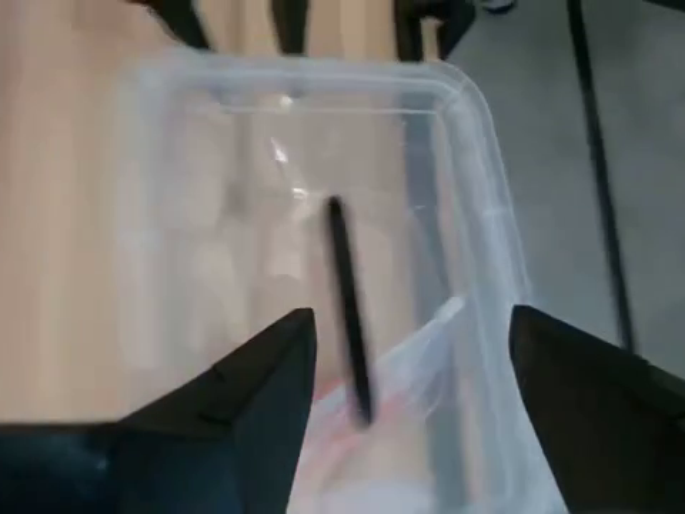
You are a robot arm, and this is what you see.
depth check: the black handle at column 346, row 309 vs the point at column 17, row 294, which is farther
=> I think the black handle at column 346, row 309.
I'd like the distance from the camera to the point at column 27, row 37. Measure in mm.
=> The camera is 332 mm from the point at column 27, row 37.
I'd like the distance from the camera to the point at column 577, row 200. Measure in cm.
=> Approximately 140.9 cm.
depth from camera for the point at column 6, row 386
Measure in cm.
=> Maybe 28.2 cm.
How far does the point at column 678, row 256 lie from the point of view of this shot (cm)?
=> The camera is 149.2 cm from the point at column 678, row 256.
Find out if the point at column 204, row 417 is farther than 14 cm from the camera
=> No.
